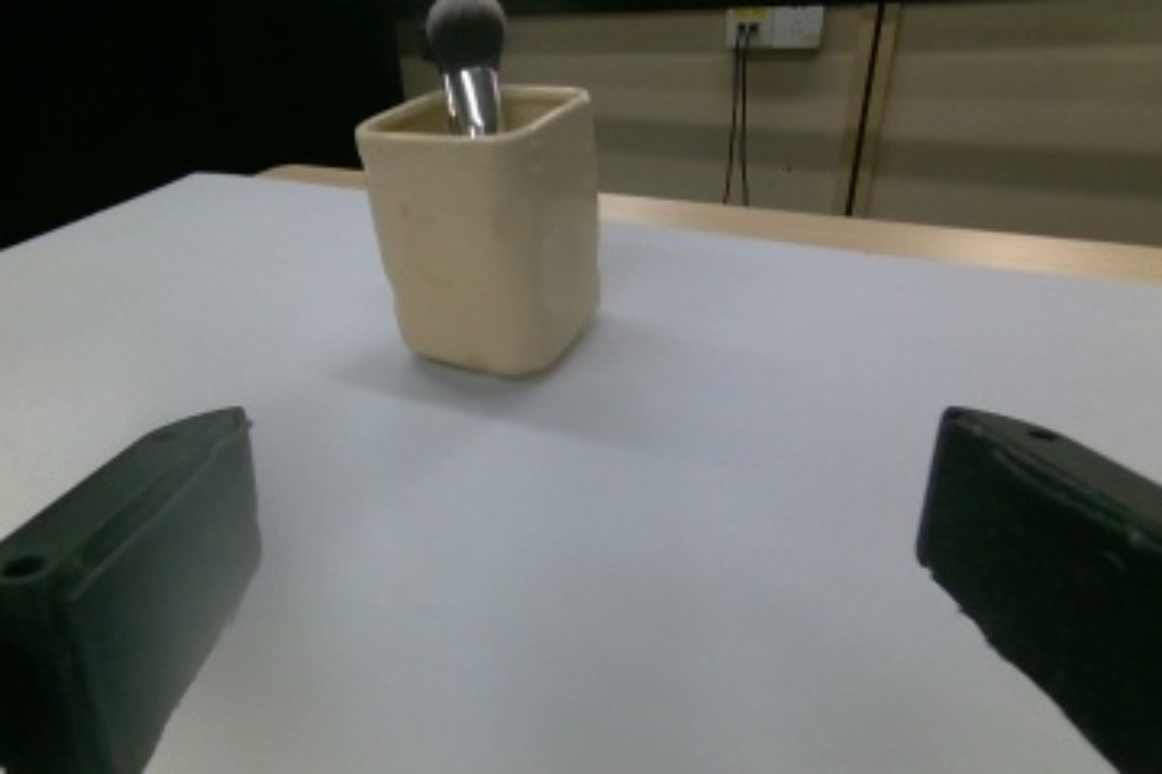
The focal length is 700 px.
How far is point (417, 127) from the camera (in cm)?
31.4
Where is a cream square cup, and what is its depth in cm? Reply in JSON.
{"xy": [482, 201], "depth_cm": 26.2}
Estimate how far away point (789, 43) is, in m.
1.294
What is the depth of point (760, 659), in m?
0.188
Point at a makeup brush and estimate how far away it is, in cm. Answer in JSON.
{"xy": [466, 49], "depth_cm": 30.5}
